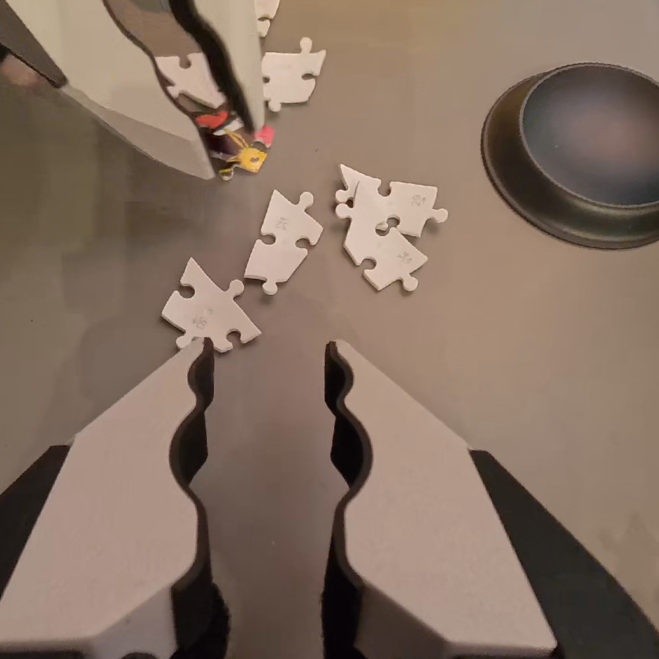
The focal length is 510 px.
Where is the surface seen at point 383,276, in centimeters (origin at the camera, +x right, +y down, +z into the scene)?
(1.9, -1.8, 20.5)

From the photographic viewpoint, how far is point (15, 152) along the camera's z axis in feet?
0.693

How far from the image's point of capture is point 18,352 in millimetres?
175

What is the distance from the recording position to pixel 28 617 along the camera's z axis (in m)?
0.056

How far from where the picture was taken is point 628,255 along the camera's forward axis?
0.224 metres

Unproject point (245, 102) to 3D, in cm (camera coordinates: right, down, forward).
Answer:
(-3.1, -7.5, 18.4)

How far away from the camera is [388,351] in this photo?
0.194 m

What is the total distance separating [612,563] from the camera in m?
0.171

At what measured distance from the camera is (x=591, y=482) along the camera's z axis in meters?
0.182

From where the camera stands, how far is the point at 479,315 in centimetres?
20.5

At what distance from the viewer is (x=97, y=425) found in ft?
0.303

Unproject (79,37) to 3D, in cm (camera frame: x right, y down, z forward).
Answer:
(-7.1, -7.9, 14.6)
